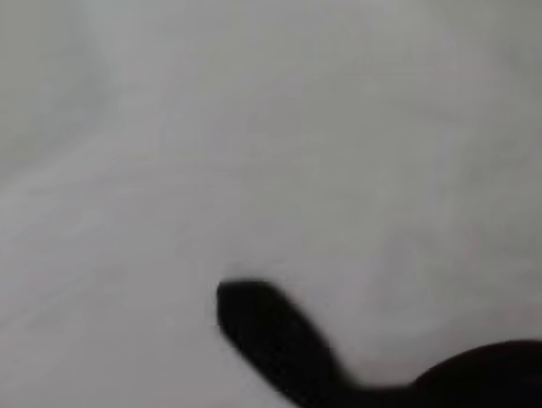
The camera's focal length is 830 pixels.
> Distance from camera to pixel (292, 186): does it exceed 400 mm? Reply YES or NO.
NO.
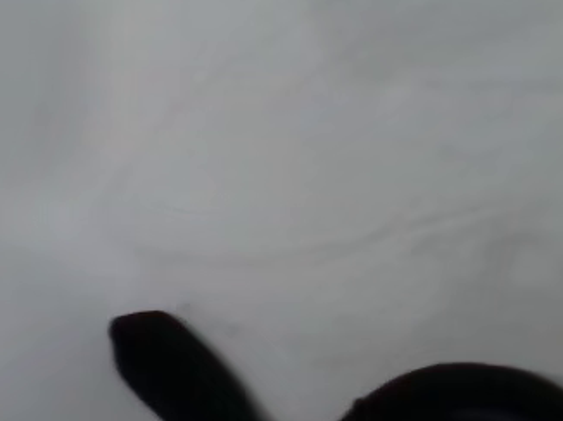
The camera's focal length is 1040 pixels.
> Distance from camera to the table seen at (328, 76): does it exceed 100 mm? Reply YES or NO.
YES.
